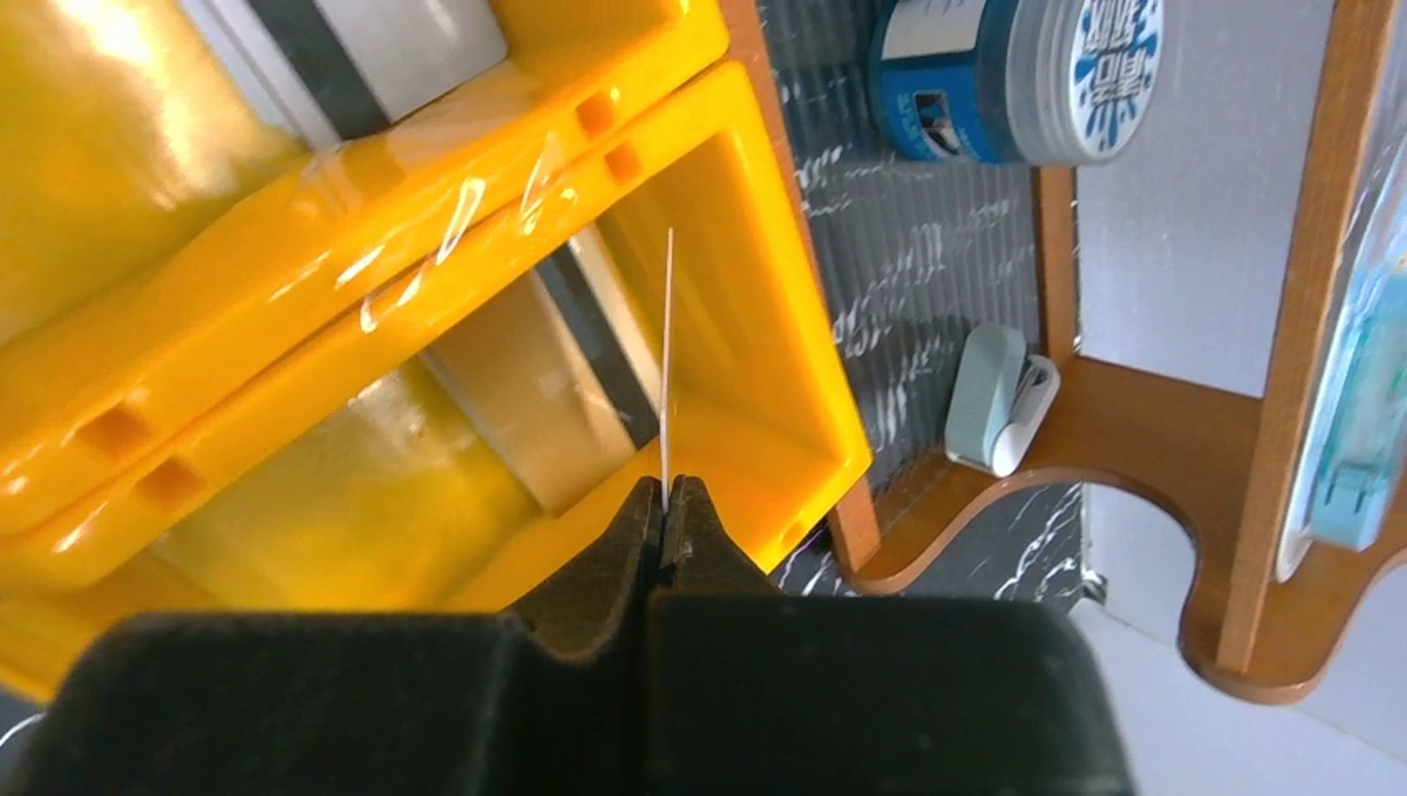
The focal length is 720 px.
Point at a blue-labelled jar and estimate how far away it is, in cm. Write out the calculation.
Location: (1012, 82)
Endpoints: (870, 82), (1155, 82)
Apparent size = 1155 - 870 = 285 px
True size: about 9.1 cm
Distance = focal length * true size / apparent size = 720 * 9.1 / 285 = 23.0 cm
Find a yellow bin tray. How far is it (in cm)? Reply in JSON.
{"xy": [115, 373], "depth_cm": 9.8}
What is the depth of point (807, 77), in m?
0.248
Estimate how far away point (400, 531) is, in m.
0.205
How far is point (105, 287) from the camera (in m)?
0.147
